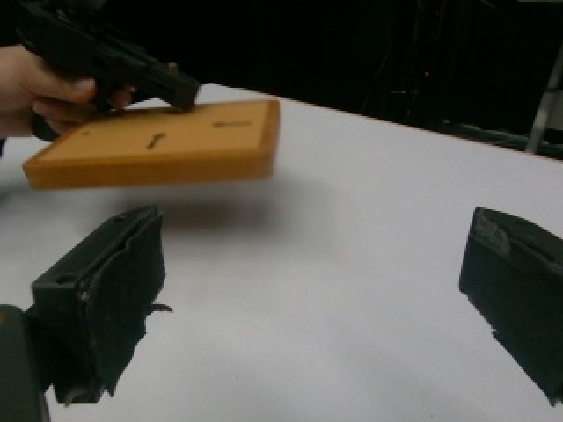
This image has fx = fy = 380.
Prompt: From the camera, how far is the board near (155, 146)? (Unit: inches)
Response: 10.1 inches

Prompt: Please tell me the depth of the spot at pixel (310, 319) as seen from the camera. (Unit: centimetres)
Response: 23.5 centimetres

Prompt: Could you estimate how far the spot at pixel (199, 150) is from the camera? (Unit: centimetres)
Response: 24.4 centimetres

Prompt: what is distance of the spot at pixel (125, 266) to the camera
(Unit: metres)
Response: 0.076 metres

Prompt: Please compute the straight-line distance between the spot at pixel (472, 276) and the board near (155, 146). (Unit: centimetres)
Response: 21.7 centimetres

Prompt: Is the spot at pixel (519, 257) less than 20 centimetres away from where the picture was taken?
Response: yes

